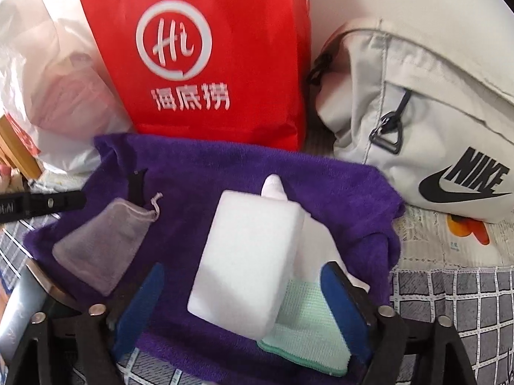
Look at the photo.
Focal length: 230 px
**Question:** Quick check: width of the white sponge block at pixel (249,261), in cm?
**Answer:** 5 cm

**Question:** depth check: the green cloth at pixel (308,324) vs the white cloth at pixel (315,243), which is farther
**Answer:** the white cloth

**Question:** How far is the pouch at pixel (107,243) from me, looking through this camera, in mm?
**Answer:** 205 mm

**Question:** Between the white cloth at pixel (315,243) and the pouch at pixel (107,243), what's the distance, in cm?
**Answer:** 20 cm

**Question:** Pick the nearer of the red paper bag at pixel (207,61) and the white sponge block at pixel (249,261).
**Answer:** the white sponge block

